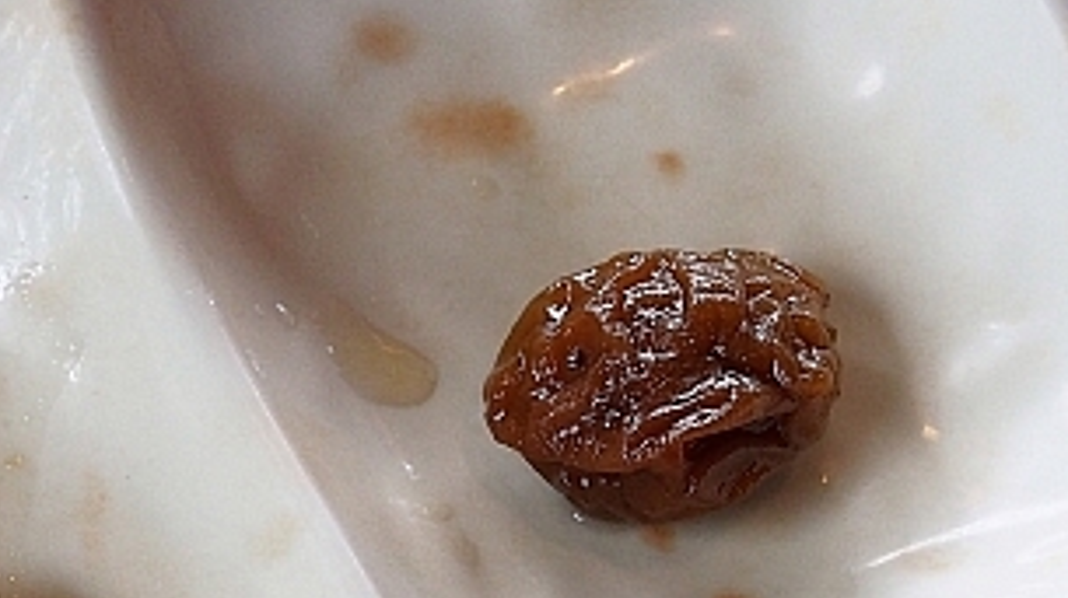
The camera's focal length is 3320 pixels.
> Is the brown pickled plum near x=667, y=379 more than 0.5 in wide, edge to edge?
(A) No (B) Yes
B
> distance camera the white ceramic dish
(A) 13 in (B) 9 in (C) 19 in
B
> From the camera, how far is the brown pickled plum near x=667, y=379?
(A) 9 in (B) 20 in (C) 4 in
A
